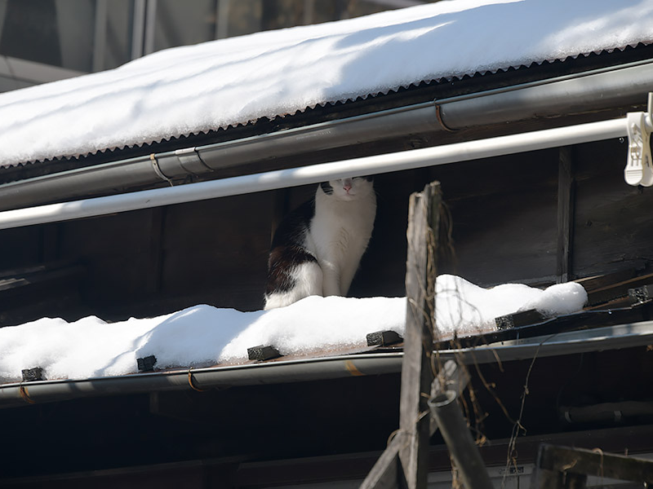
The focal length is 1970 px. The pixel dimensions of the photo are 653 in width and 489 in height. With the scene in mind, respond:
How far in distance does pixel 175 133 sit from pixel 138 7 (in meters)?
16.6

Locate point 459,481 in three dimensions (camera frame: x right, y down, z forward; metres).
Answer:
(0.36, 0.65, 5.37)

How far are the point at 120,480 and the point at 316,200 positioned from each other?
6.12 ft

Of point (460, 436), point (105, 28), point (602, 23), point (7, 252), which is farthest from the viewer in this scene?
point (105, 28)

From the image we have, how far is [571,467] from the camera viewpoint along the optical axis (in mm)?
5141

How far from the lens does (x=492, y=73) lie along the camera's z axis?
8.00 m

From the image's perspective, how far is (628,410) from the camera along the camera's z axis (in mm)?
8118

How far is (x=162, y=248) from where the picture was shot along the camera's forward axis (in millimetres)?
11507

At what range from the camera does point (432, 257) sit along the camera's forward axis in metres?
4.79

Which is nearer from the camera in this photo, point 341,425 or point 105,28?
point 341,425

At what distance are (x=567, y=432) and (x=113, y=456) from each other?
3281 millimetres

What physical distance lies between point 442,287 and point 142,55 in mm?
19240

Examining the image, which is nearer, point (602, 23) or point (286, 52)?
point (602, 23)

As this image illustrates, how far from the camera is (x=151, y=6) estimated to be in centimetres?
2608

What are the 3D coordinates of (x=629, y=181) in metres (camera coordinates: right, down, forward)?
(0.97, -0.20, 6.29)

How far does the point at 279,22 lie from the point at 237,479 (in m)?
17.8

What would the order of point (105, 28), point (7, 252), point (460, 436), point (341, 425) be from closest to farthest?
point (460, 436)
point (341, 425)
point (7, 252)
point (105, 28)

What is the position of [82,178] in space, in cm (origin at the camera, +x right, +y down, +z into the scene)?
(-125, -34, 1007)

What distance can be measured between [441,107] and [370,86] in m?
0.63

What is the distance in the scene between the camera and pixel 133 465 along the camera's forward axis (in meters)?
10.6

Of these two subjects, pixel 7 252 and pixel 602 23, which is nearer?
pixel 602 23

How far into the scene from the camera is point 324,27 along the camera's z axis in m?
16.5

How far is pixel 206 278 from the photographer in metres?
11.1
